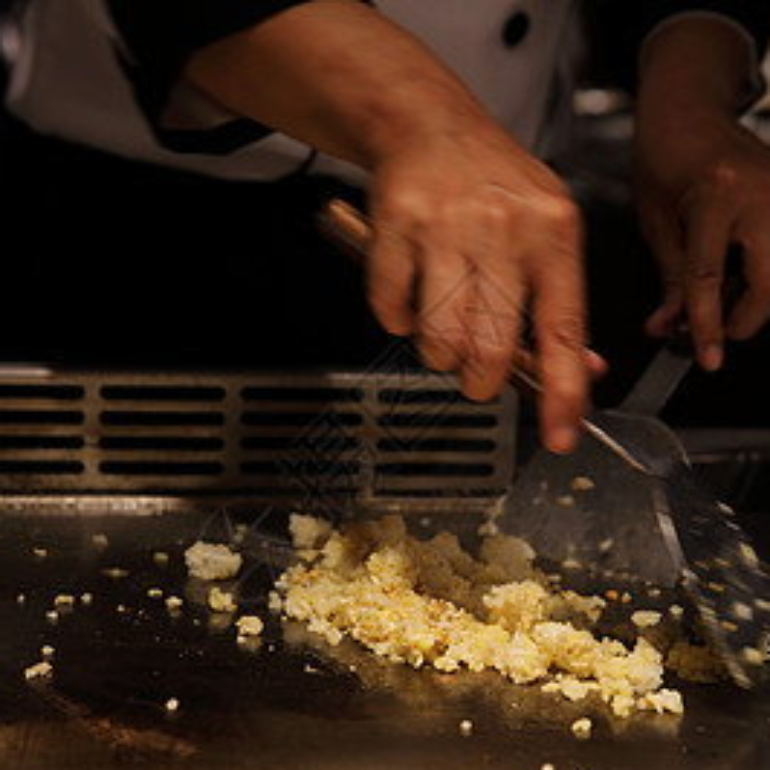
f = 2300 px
The distance of the spatula handle at pixel (522, 360) from the metal spatula at pixel (632, 508) is about 114mm.
The camera is separated from the surface at (386, 421) by 1029mm.
A string stretched from the surface at (470, 473) to the surface at (386, 421) would measure 57mm.
Between the spatula handle at pixel (522, 360) and the surface at (470, 473), the more distant from the lens is the surface at (470, 473).
Between the surface at (79, 198) and the metal spatula at pixel (632, 508), the one lying at greater depth is the surface at (79, 198).
Going straight from the surface at (79, 198) to the surface at (50, 157) covers 26mm.
The scene depth at the surface at (50, 157) is 1219mm.
